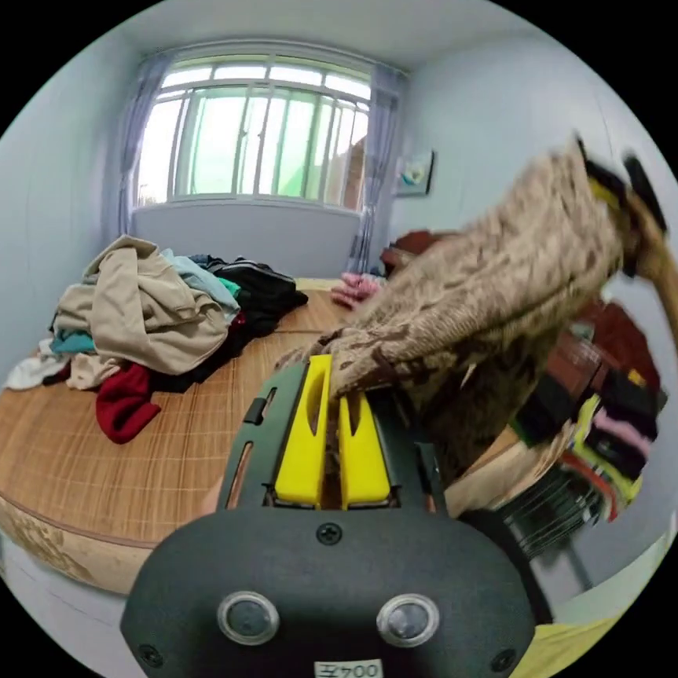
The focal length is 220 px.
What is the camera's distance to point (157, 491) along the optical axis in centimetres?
28.0

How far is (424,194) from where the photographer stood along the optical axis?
6.884 feet

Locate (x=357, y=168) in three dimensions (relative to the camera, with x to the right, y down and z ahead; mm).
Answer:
(278, -2357, 2557)

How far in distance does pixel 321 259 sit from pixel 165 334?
2548 millimetres

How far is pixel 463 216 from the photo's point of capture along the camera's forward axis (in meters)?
1.684

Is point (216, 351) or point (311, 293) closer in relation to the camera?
point (216, 351)

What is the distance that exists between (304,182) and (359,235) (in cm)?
101.4

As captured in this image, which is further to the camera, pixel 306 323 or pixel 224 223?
pixel 224 223

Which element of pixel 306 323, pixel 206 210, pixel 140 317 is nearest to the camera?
pixel 140 317

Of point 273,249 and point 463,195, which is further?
point 273,249

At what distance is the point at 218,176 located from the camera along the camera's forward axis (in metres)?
2.015

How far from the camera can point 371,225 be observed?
2.797 meters

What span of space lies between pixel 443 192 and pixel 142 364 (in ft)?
8.677

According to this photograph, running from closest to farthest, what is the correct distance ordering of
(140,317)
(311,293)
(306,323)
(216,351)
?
1. (140,317)
2. (216,351)
3. (306,323)
4. (311,293)

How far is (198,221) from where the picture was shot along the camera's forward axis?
2.075m

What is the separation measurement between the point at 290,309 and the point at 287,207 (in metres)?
1.907

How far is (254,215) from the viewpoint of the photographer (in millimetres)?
2312

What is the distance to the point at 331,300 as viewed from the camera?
1500mm

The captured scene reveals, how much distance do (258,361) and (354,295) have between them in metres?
0.755

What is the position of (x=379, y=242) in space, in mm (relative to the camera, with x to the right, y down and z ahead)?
(556, -1342, 2901)

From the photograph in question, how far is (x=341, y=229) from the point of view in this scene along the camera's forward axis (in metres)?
2.760

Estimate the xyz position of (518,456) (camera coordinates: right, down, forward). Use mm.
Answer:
(659, 398, 565)

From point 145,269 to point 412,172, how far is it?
2880mm
